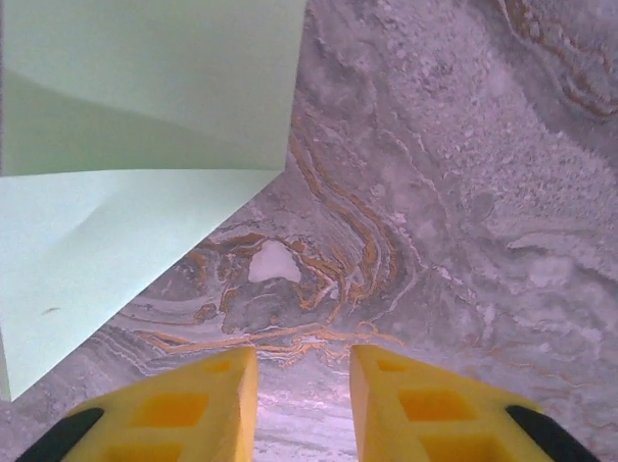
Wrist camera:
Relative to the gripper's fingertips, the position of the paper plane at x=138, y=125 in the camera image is higher.
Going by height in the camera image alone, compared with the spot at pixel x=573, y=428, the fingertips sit higher.
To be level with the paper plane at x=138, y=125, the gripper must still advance 8.0 cm.
